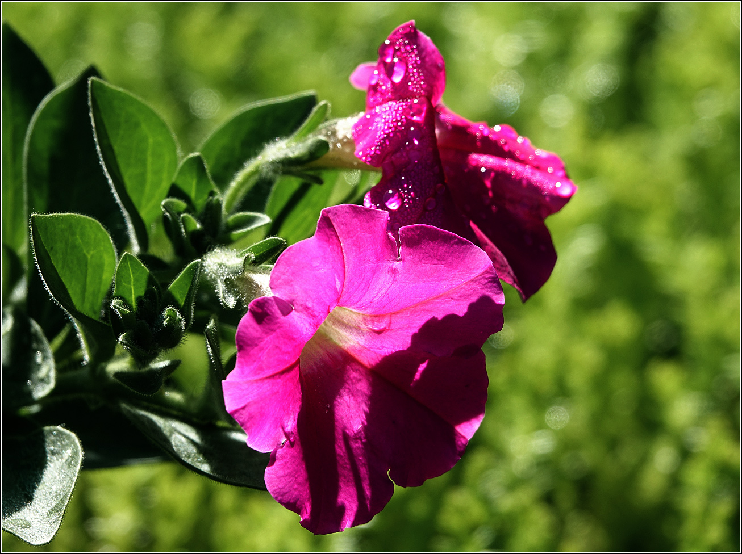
<question>Does the width of the pink petunia flower seen at (363, 362) exceed 10 cm?
[A] No
[B] Yes</question>
<answer>[A]</answer>
<question>What is the distance between the pink petunia flower seen at (363, 362) and the fuzzy leaf seen at (68, 159), measured point to point?
[A] 1.0 cm
[B] 10.1 cm
[C] 2.1 cm
[D] 4.6 cm</question>
<answer>[B]</answer>
<question>how far away is the pink petunia flower seen at (363, 362) from the camera in this shot
[A] 43.9 cm
[B] 9.4 cm
[C] 20.3 cm</question>
<answer>[C]</answer>
